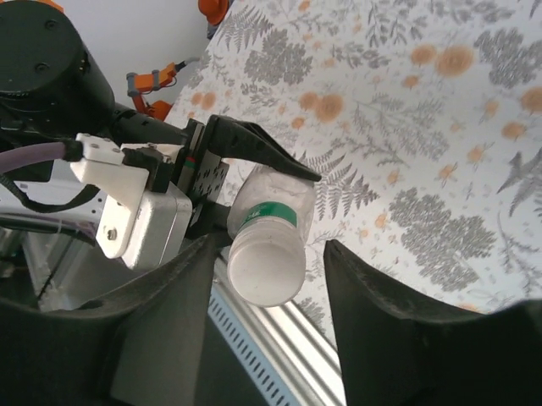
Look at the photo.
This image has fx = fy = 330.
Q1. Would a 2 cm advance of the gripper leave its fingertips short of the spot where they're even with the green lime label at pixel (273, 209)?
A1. yep

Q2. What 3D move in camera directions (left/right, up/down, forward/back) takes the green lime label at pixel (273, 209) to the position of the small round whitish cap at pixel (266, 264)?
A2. left: 0.4 cm, down: 2.6 cm and back: 4.1 cm

